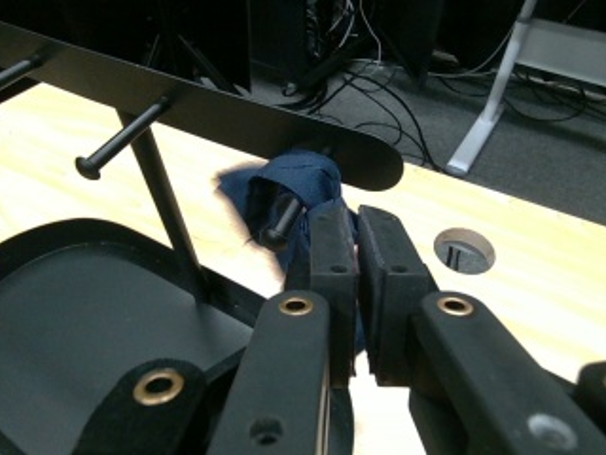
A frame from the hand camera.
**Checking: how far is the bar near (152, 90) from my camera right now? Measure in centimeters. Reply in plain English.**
From the lens, the bar near (152, 90) is about 15.5 cm away.

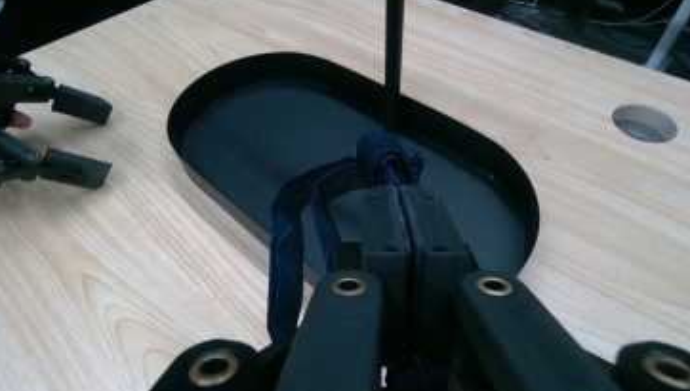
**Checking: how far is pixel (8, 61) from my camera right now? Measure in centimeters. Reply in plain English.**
From the lens, pixel (8, 61) is about 32.8 cm away.

